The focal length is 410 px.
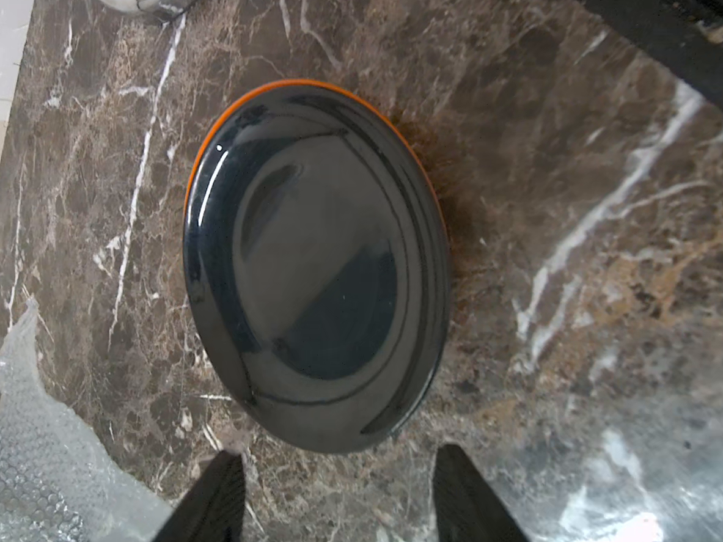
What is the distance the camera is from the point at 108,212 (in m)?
0.29

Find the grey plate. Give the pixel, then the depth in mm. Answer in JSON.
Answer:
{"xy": [318, 277], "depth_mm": 188}

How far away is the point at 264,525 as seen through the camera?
0.856ft

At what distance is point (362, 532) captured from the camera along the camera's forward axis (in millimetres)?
222

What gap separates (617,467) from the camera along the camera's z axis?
156mm

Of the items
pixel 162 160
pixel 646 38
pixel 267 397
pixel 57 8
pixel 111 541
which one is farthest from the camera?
pixel 111 541

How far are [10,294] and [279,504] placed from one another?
36.7 cm

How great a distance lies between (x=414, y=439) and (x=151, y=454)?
226mm

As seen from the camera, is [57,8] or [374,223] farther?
[57,8]

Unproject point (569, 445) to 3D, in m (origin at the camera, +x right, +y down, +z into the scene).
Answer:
(0.076, 0.059, 0.163)

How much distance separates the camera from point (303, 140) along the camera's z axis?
172mm

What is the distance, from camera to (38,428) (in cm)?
42.1

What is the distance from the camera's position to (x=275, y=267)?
20.0cm

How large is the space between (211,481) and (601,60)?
155 millimetres

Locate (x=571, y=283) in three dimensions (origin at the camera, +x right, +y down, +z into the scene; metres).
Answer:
(0.073, 0.003, 0.150)

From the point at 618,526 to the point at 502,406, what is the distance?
5.1cm

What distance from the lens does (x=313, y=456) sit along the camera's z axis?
9.05 inches

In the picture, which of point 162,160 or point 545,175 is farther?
point 162,160

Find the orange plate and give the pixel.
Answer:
(303, 81)
